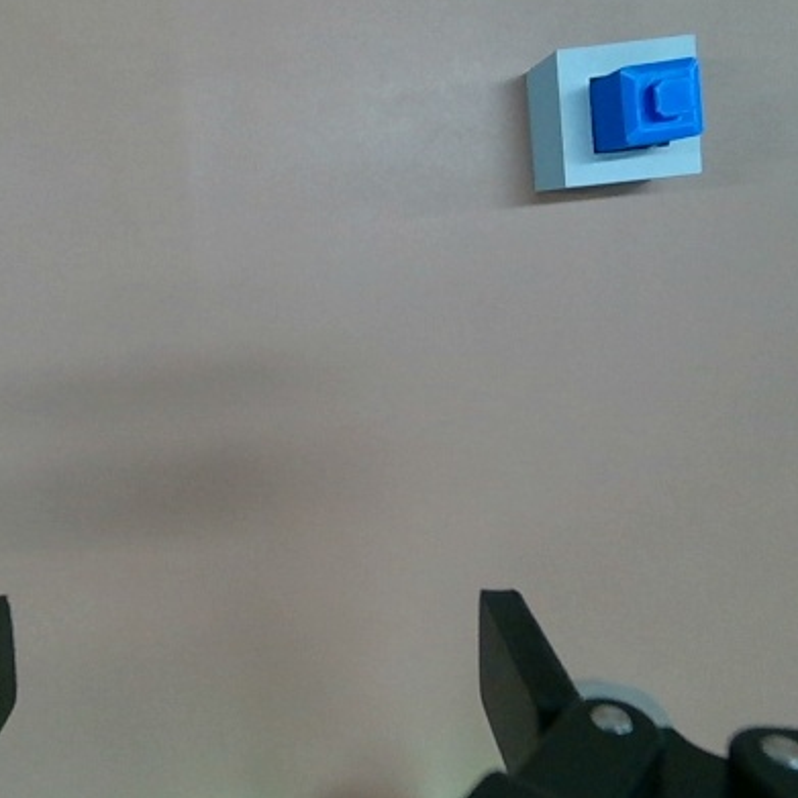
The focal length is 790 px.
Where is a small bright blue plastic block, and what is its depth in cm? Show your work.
Pixel: (645, 103)
Opposite edges: (593, 113), (698, 97)
Size in pixels = √((698 − 593)² + (113 − 97)²) = 106 px
Actual size ≈ 6.6 cm
Depth = focal length × actual size / size in pixels = 790 × 6.6 / 106 = 49.2 cm
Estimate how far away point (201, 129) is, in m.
0.60
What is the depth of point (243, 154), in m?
0.60
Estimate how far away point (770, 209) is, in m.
0.60
